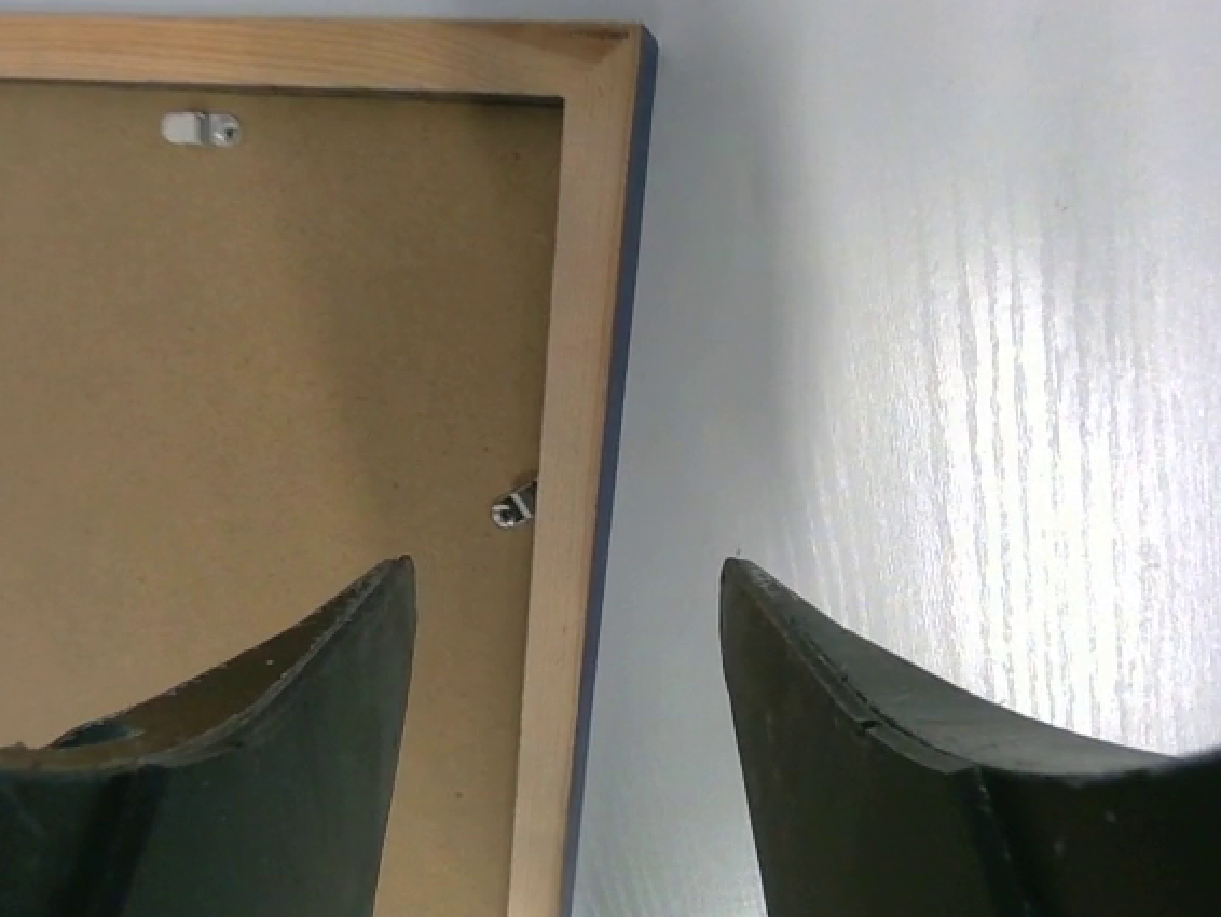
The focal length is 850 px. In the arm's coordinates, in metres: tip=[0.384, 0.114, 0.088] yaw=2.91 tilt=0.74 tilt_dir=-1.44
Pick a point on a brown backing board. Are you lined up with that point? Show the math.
Brown backing board: pixel (186, 385)
Spot straight below the gripper: (655, 461)
Gap right in the picture ≈ -0.133 m
Gap up in the picture ≈ 0.016 m
Picture right, in the arm's axes = (cos(yaw), sin(yaw)) = (cos(2.91), sin(2.91)) = (-0.973, 0.230)
Picture up, in the arm's axes = (-sin(yaw), cos(yaw)) = (-0.230, -0.973)
Move = gap right * picture right + gap up * picture up = -0.133 * (-0.973, 0.230) + 0.016 * (-0.230, -0.973) = (0.126, -0.046) m
Target = tip + move = (0.384, 0.114) + (0.126, -0.046) = (0.510, 0.068) m
Distance to move = sqrt(0.126^2 + (-0.046)^2) = 0.134 m
Lined up (within 0.02 m)? 0.134 >= 0.02, so no
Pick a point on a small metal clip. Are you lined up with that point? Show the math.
Small metal clip: pixel (512, 510)
Spot straight below the gripper: (655, 461)
Gap right in the picture ≈ -0.033 m
Gap up in the picture ≈ -0.012 m
Picture right, in the arm's axes = (cos(yaw), sin(yaw)) = (cos(2.91), sin(2.91)) = (-0.973, 0.230)
Picture up, in the arm's axes = (-sin(yaw), cos(yaw)) = (-0.230, -0.973)
Move = gap right * picture right + gap up * picture up = -0.033 * (-0.973, 0.230) + (-0.012) * (-0.230, -0.973) = (0.035, 0.004) m
Target = tip + move = (0.384, 0.114) + (0.035, 0.004) = (0.419, 0.118) m
Distance to move = sqrt(0.035^2 + 0.004^2) = 0.035 m
Lined up (within 0.02 m)? 0.035 >= 0.02, so no
